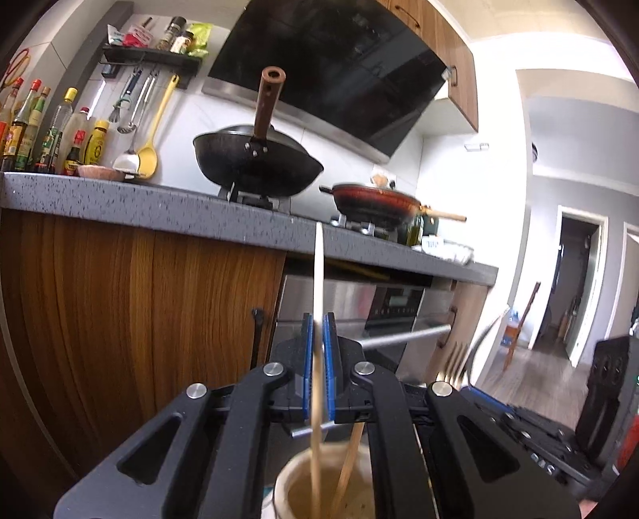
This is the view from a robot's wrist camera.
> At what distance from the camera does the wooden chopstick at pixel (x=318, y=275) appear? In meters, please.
Maybe 0.147 m.
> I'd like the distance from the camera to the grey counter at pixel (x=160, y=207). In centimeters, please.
Roughly 22.3 cm.
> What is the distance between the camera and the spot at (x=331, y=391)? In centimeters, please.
7.1 cm.
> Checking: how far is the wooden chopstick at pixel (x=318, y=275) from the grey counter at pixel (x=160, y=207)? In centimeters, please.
19.8 cm
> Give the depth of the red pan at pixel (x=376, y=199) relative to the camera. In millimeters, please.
Its depth is about 713 mm.
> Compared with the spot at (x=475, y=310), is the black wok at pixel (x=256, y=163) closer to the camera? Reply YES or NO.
YES
